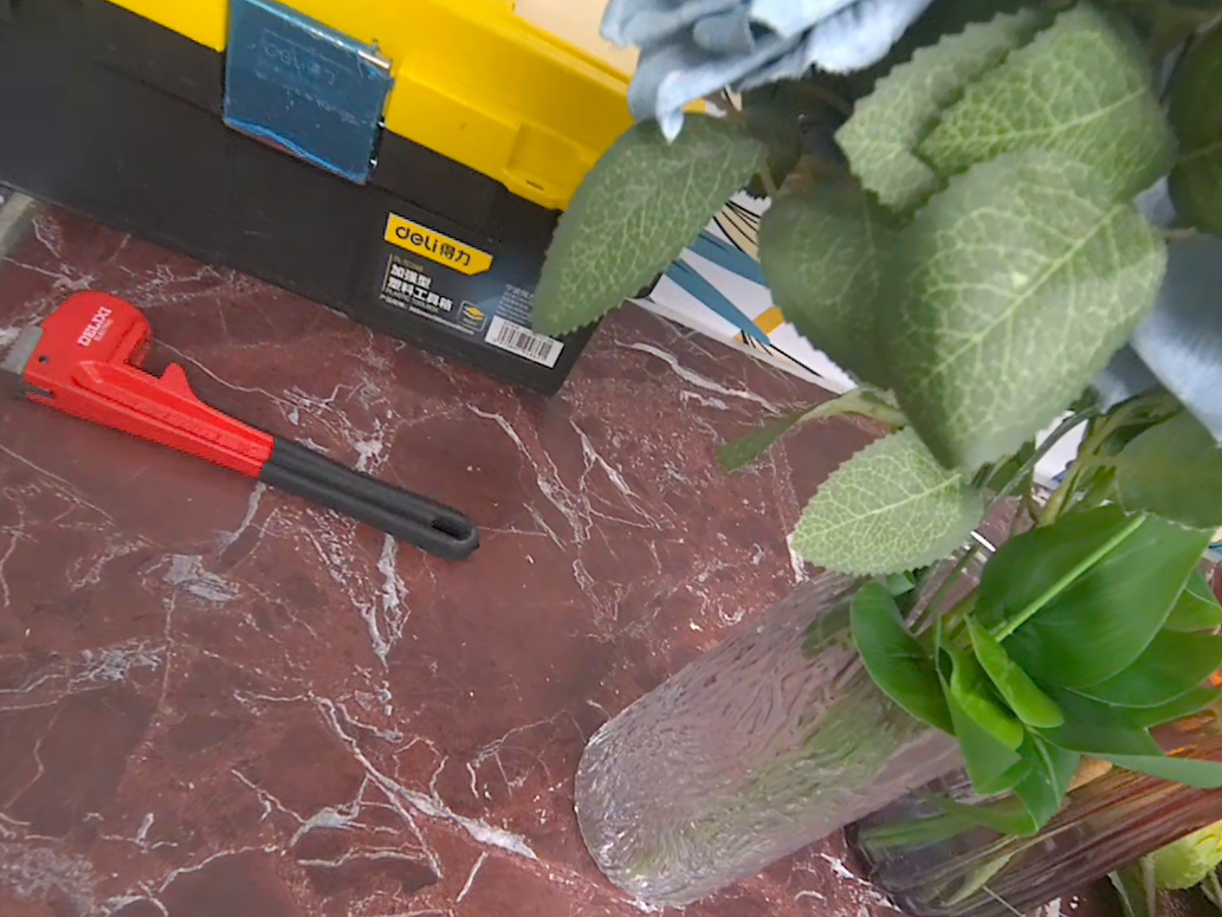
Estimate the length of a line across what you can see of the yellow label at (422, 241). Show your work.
True size ~ 5.3 cm
Endpoints: (387, 226), (486, 268)
Size in pixels = sqrt((486 - 387)**2 + (268 - 226)**2) = 108 px
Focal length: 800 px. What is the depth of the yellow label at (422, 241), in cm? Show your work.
Distance from the camera = focal length * true size / size in pixels = 800 * 5.3 / 108 = 39.3 cm
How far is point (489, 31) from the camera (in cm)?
32.3
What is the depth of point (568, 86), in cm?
33.6
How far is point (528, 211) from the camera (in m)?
0.378
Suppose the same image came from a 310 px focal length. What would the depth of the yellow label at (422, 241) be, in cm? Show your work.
Distance from the camera = focal length * true size / size in pixels = 310 * 5.3 / 108 = 15.2 cm
